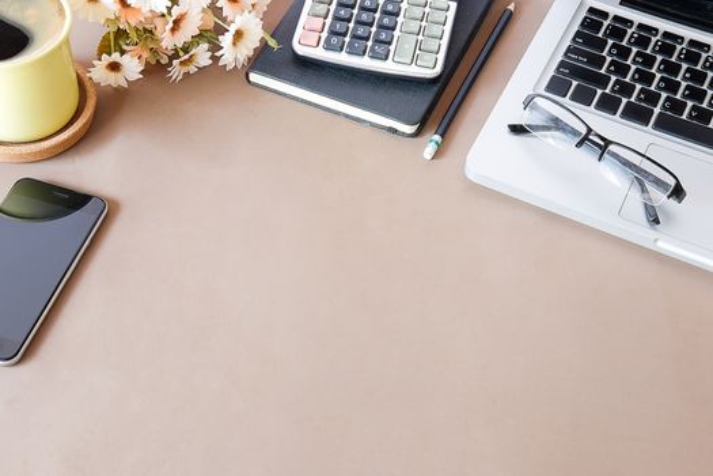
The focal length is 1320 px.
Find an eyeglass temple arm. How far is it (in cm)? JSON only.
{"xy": [647, 206], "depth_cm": 98.4}
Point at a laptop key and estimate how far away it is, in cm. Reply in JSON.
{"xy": [583, 75], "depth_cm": 104.2}
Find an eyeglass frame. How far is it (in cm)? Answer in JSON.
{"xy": [606, 144], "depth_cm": 99.5}
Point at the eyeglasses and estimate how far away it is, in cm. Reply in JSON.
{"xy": [605, 150], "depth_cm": 99.7}
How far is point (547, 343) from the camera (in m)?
0.942
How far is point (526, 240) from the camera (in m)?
0.986
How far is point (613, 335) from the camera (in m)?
0.948
